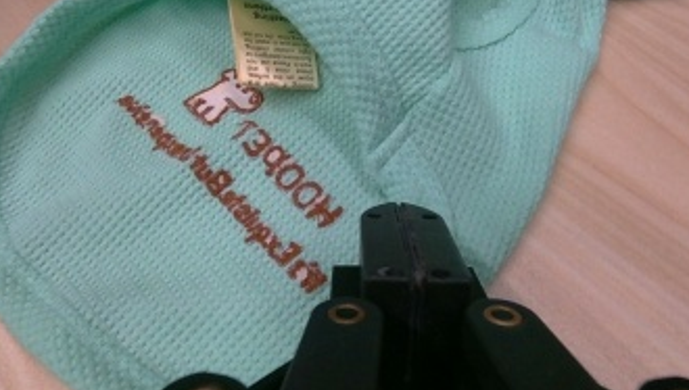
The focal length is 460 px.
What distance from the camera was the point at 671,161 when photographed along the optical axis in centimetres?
13.4

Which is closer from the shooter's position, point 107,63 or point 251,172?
point 251,172

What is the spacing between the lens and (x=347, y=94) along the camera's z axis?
0.374 feet

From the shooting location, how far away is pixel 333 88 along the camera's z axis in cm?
12.6

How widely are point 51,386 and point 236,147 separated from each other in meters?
0.080

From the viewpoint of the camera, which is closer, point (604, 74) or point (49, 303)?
point (49, 303)

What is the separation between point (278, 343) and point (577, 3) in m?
0.152

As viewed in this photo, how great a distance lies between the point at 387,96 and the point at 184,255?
0.064 metres

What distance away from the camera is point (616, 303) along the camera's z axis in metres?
0.117

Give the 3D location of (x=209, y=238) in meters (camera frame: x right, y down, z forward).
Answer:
(-0.033, 0.011, 0.113)

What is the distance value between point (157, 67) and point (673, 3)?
0.179 meters

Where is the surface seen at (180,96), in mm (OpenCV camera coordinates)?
(-49, -29, 137)

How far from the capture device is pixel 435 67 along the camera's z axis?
0.127 m

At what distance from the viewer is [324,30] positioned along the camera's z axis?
11.2cm

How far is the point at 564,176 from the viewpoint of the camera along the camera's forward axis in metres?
0.131

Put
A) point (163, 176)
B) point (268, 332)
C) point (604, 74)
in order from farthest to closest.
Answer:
point (604, 74), point (163, 176), point (268, 332)

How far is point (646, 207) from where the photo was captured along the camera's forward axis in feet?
0.420

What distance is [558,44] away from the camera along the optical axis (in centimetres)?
15.0

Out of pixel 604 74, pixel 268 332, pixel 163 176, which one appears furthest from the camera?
pixel 604 74

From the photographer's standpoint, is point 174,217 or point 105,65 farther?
point 105,65

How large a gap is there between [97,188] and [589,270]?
5.28 inches

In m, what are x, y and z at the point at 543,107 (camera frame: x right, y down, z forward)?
(0.058, -0.025, 0.131)

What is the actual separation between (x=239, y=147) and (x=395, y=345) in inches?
2.95
